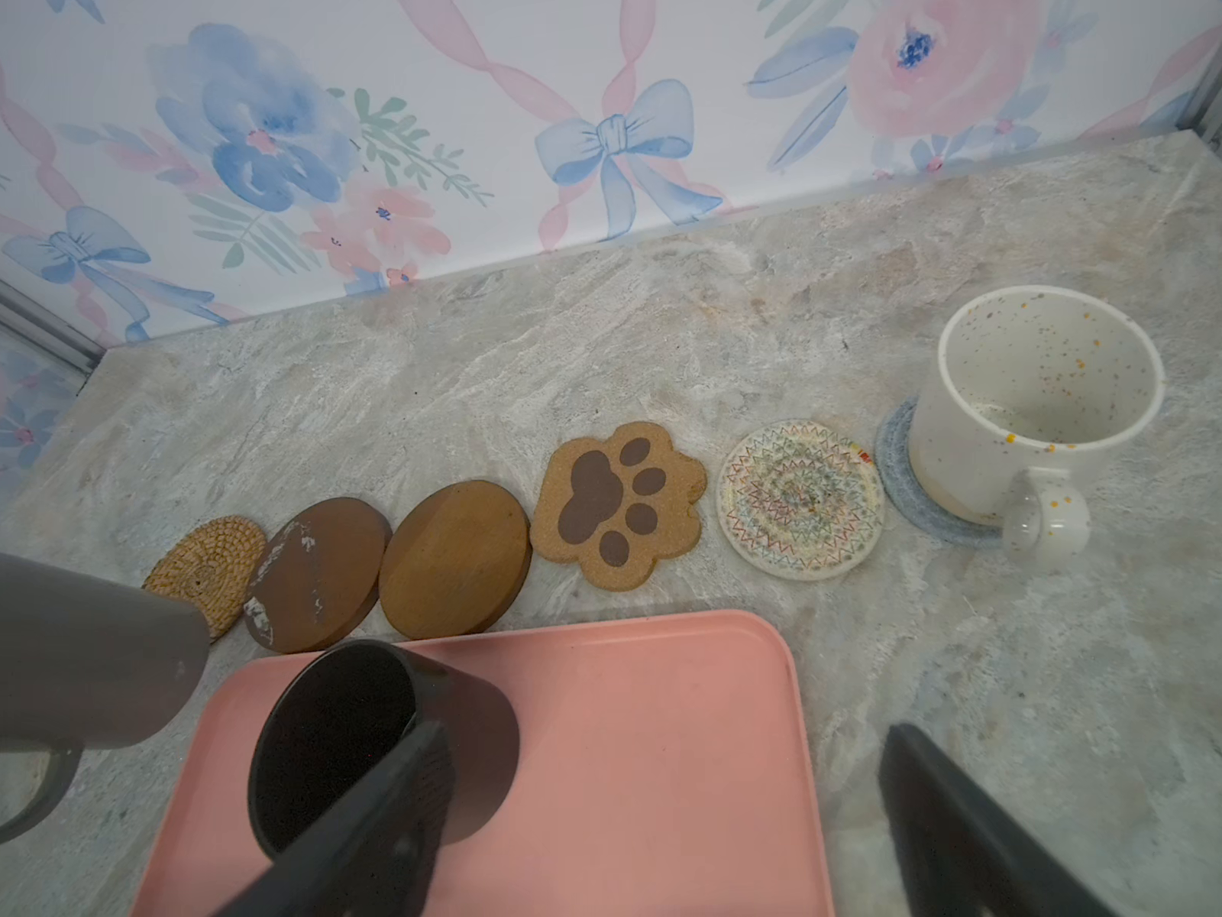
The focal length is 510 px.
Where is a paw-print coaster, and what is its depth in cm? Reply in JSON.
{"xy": [615, 517], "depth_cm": 34.9}
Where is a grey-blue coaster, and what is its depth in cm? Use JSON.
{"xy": [921, 510], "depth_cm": 31.0}
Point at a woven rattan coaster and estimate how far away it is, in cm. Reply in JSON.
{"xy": [203, 571], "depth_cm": 40.1}
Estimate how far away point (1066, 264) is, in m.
0.380
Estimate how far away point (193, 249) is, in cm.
52.9
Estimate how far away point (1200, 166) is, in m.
0.397
